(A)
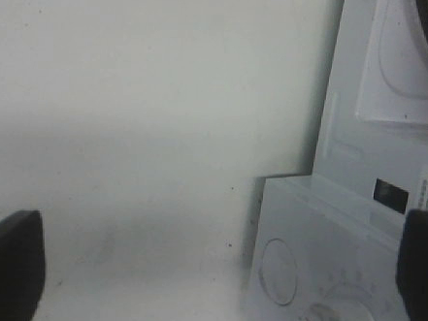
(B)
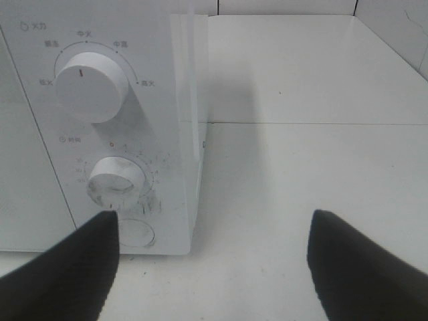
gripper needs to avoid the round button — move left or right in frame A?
Left.
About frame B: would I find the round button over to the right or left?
Left.
